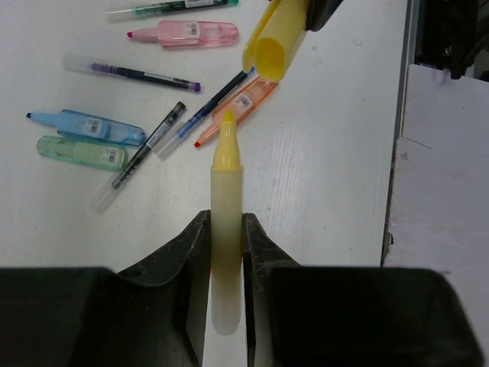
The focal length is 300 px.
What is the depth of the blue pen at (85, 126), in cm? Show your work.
Real span: about 11.7 cm
Edges: (27, 115), (145, 138)
Apparent span = sqrt((145 - 27)^2 + (138 - 115)^2) = 120 px
Distance = focal length * real span / apparent span = 300 * 11.7 / 120 = 29.2 cm
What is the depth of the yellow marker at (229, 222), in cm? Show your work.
Real span: about 1.3 cm
Edges: (211, 222), (241, 222)
Apparent span = 241 - 211 = 30 px
Distance = focal length * real span / apparent span = 300 * 1.3 / 30 = 13.0 cm
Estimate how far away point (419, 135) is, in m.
0.349
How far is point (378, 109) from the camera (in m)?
0.346
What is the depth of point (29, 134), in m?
0.300
